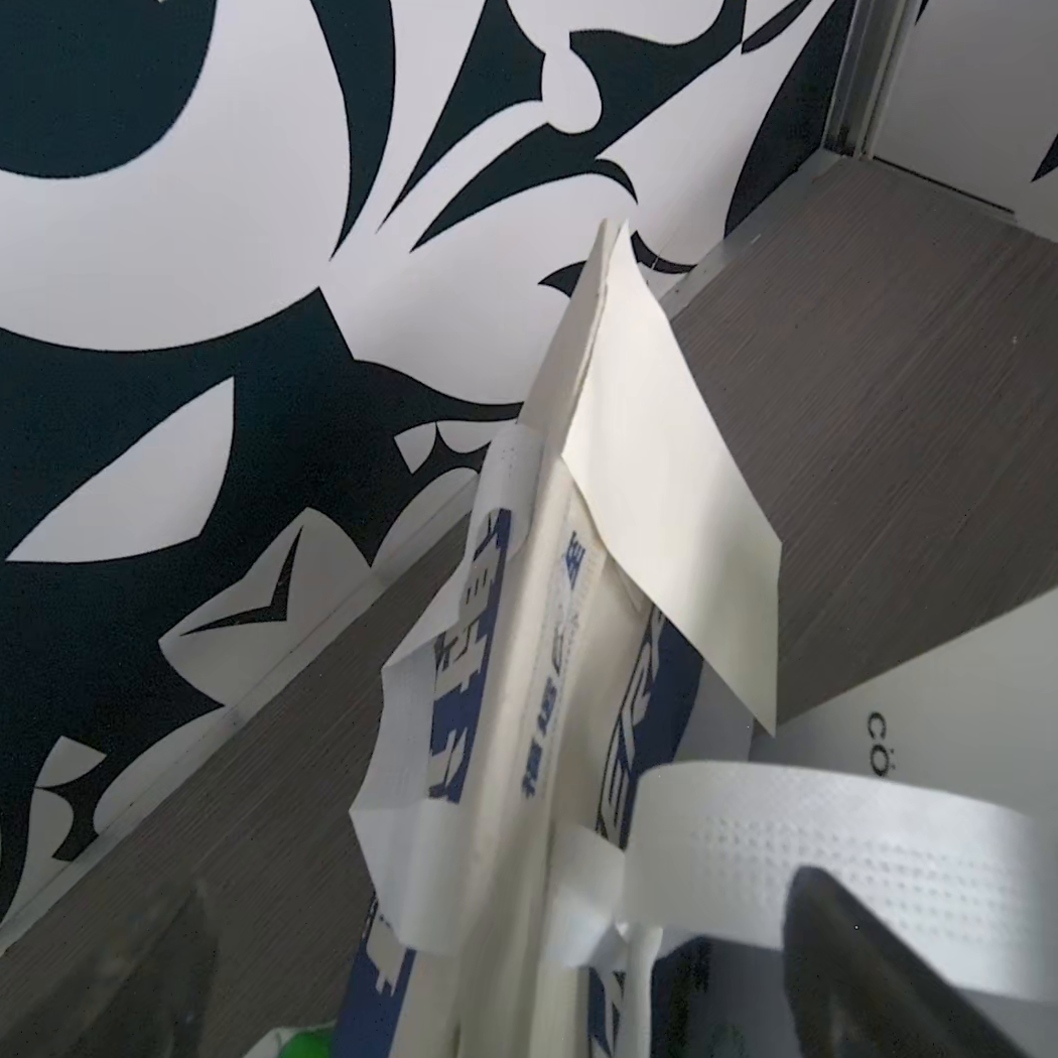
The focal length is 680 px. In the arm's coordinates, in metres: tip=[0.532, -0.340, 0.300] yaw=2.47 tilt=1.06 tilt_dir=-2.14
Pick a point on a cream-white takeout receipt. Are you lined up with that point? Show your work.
Cream-white takeout receipt: at (671, 490)
Going straight down, the gripper lands at: (586, 972)
Offset right in the picture ≈ 0.042 m
Offset up in the picture ≈ 0.096 m
Picture right, in the arm's axes = (cos(yaw), sin(yaw)) = (cos(2.47), sin(2.47)) = (-0.783, 0.622)
Picture up, in the arm's axes = (-sin(yaw), cos(yaw)) = (-0.622, -0.783)
Move = offset right · picture right + offset up · picture up = 0.042 · (-0.783, 0.622) + 0.096 · (-0.622, -0.783) = (-0.093, -0.049) m
Goal = tip + move = (0.532, -0.340) + (-0.093, -0.049) = (0.439, -0.389) m
Distance to move = √((-0.093)² + (-0.049)²) = 0.105 m
Lined up (within 0.02 m)? 0.105 ≥ 0.02, so no
